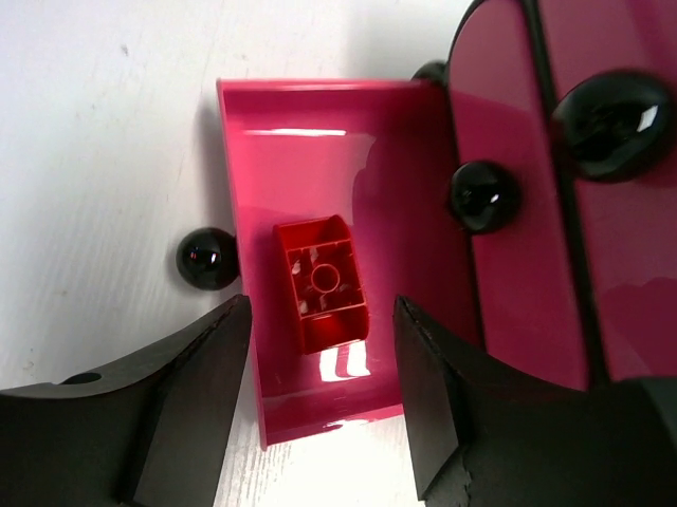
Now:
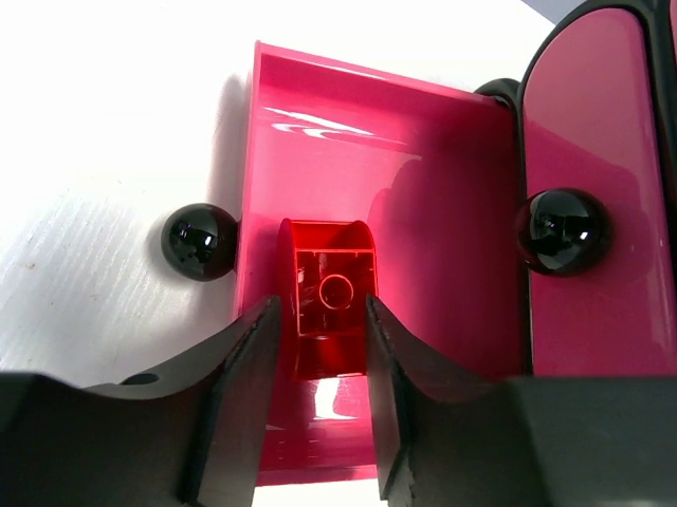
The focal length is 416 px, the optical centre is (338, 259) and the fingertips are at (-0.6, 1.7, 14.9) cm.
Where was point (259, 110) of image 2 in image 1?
[231, 137]
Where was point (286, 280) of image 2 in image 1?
[282, 276]
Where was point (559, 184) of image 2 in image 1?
[476, 155]
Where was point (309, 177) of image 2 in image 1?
[286, 183]
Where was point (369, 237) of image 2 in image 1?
[345, 228]
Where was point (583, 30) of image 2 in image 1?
[482, 17]
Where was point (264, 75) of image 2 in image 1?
[230, 107]
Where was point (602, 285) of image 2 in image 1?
[521, 234]
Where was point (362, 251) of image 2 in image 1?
[341, 241]
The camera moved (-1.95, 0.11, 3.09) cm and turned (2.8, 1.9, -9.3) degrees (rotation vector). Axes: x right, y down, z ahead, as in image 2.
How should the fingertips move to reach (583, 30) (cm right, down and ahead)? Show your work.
Match in image 1: (482, 17)
Lens distortion: small
Without the rotation = (482, 17) rotated by (-2.8, -1.9, 9.3) degrees = (497, 70)
Disparity in x = 497 − 583 = -86 px
Pixels from centre = 497 − 338 = 159 px
Depth = (focal length × move right − pixels from centre × move ahead) / disparity = (416 × (-1.95) − 159 × 3.09) / (-86) = (-811.2 − 491.31) / (-86) = -1302.51 / (-86) = 15.1 cm
Right of the camera ≈ 9.0 cm
Down from the camera ≈ -8.5 cm
From the fingertips = (right, down, depth) − fingertips = (9.0, -8.5, 15.1) − (-0.6, 1.7, 14.9) = (9.6, -10.2, 0.2) cm
Is that point where the fingertips would close? no
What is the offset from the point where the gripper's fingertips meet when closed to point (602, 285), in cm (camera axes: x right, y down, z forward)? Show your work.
Match in image 1: (521, 234)
Lens distortion: small
Without the rotation = (521, 234) rotated by (-2.8, -1.9, 9.3) degrees = (505, 283)
Disparity in x = 505 − 602 = -97 px
Pixels from centre = 505 − 338 = 167 px
Depth = (focal length × move right − pixels from centre × move ahead) / disparity = (416 × (-1.95) − 167 × 3.09) / (-97) = (-811.2 − 516.03) / (-97) = -1327.23 / (-97) = 13.7 cm
Right of the camera = (x − centre x) × depth / focal length = (602 − 338) × 13.7 / 416 = 8.7 cm
Down from the camera = (y − centre y) × depth / focal length = (285 − 259) × 13.7 / 416 = 0.9 cm
From the fingertips = (right, down, depth) − fingertips = (8.7, 0.9, 13.7) − (-0.6, 1.7, 14.9) = (9.3, -0.8, -1.2) cm
Is that point where the fingertips would close? no
